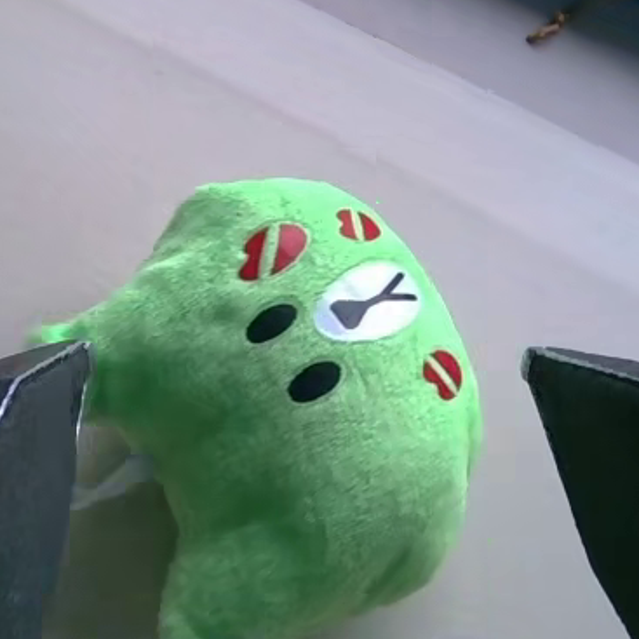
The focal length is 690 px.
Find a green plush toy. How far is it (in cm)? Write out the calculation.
Pixel: (282, 361)
Endpoints: (195, 196), (360, 612)
Apparent size = √((360 − 195)² + (612 − 196)²) = 448 px
True size ≈ 9.3 cm
Depth = focal length × true size ÷ apparent size = 690 × 9.3 ÷ 448 = 14.3 cm
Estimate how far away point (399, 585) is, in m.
0.129
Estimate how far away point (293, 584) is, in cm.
12.4
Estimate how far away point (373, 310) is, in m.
0.140
